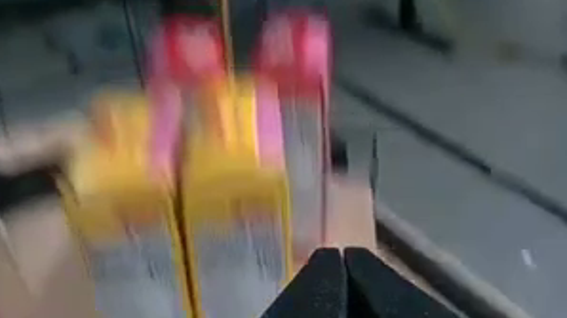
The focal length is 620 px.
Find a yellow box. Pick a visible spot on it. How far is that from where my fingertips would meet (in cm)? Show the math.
Where the fingertips would meet: pixel (352, 270), depth: about 10.9 cm
Yellow box: pixel (233, 174), depth: about 23.5 cm
Ahead = object depth - fingertip depth = 23.5 - 10.9 = 12.6 cm
Right of the fingertips: about -3.3 cm
Down from the fingertips: about -1.5 cm
Total distance = sqrt(ahead^2 + right^2 + down^2) = sqrt(12.6^2 + (-3.3)^2 + (-1.5)^2) = 13.1 cm
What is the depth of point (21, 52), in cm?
299.0
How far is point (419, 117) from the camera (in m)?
2.63
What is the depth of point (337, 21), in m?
3.64
